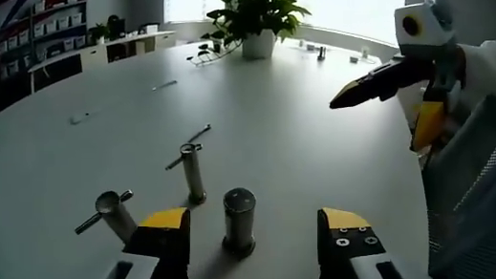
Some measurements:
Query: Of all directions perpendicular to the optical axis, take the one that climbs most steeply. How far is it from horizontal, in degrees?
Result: 56
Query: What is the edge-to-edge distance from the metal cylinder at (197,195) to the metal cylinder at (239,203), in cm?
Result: 5
